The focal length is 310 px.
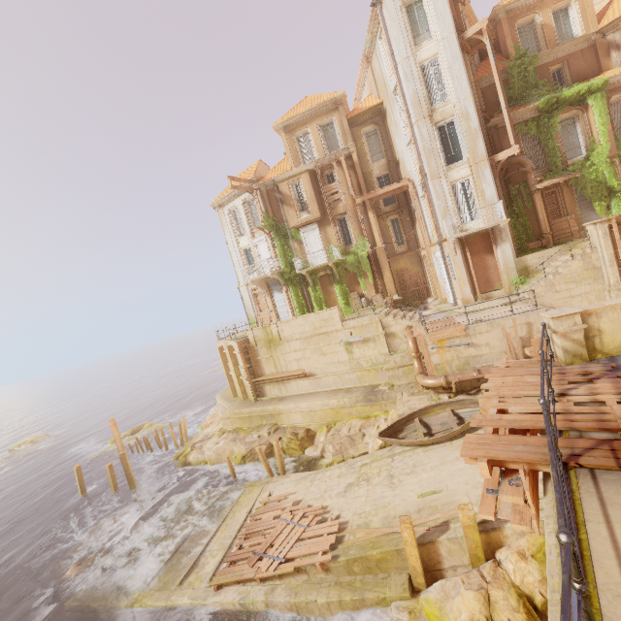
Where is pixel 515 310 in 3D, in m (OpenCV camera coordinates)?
(10.49, -0.02, 15.87)

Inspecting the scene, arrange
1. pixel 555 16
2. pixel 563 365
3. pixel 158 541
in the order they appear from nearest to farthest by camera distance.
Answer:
pixel 563 365 → pixel 158 541 → pixel 555 16

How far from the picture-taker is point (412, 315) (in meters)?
21.0

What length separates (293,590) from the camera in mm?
10531

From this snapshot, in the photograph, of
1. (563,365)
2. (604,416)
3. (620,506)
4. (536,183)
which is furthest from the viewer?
(536,183)

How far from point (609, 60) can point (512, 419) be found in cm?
2942

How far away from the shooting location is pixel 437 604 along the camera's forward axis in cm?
852

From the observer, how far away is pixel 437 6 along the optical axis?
18.7 metres

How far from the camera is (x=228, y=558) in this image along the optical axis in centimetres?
1288

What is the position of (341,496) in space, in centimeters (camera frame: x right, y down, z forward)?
(135, 820, 1370)

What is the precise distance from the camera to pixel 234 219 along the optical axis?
30.2m

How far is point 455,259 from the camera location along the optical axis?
20219mm

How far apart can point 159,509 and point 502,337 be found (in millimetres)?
21916

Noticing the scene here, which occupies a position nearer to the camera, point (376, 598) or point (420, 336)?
point (376, 598)

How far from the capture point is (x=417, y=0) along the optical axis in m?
19.4

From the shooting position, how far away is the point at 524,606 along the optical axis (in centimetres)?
743

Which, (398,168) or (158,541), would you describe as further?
(398,168)

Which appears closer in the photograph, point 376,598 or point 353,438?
point 376,598

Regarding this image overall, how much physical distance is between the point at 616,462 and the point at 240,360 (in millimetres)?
23796

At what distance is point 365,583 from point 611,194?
25573 mm

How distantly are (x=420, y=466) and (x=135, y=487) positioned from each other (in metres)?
20.7

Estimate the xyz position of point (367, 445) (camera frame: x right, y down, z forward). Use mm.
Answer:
(3188, 7602, 17438)

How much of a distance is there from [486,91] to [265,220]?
754 inches
